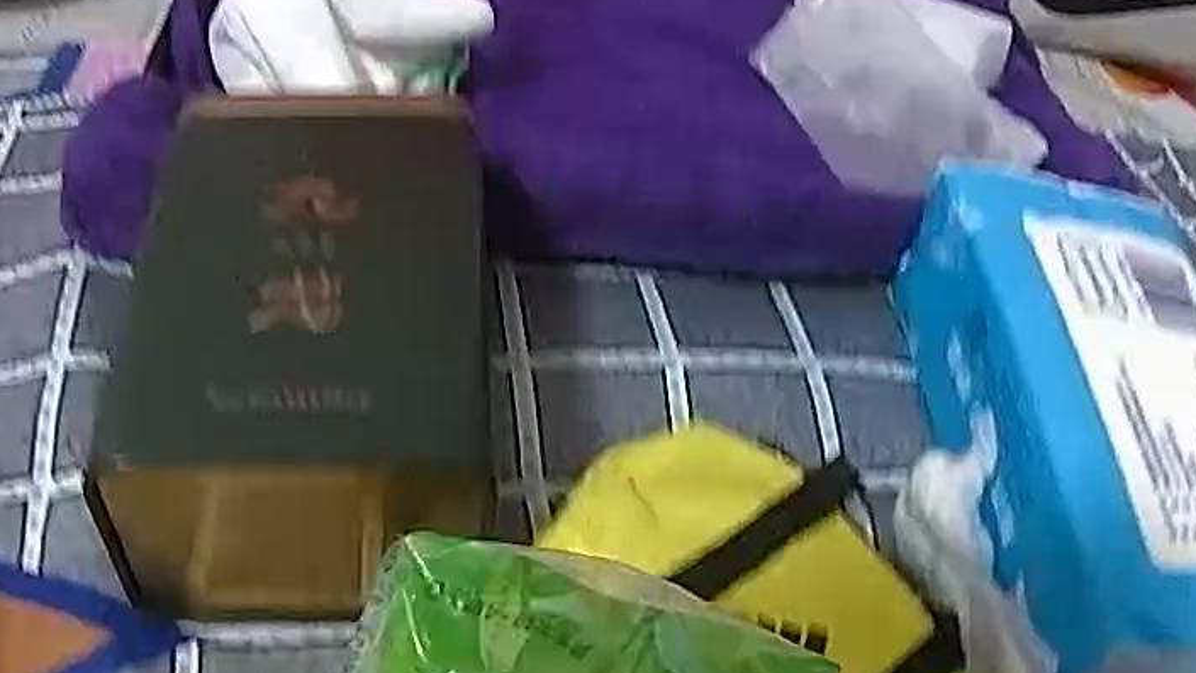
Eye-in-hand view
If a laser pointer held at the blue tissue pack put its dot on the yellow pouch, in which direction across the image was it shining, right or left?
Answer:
left
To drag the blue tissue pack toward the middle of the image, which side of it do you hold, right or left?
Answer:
left
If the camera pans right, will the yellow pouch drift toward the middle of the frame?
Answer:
yes
